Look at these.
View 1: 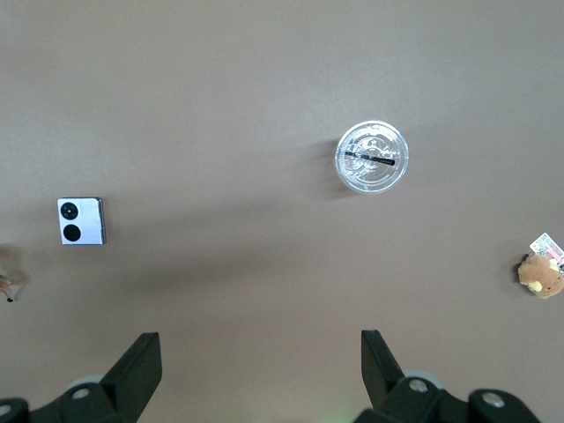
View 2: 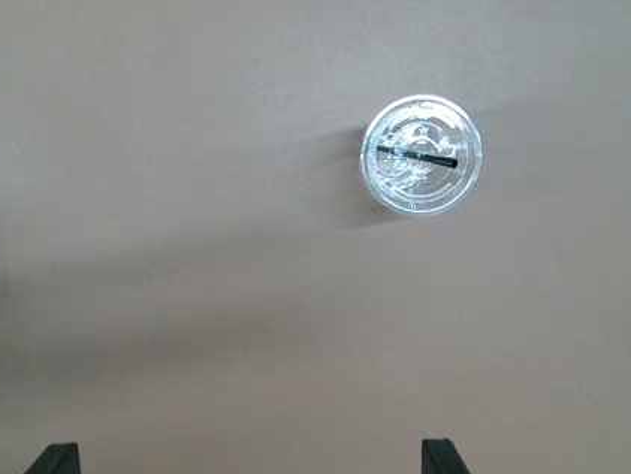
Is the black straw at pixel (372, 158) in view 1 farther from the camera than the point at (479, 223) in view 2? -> no
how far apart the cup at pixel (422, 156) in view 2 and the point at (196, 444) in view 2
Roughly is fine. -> 42 centimetres
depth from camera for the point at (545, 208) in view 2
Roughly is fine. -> 62 centimetres
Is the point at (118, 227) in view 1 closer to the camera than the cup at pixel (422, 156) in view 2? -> no
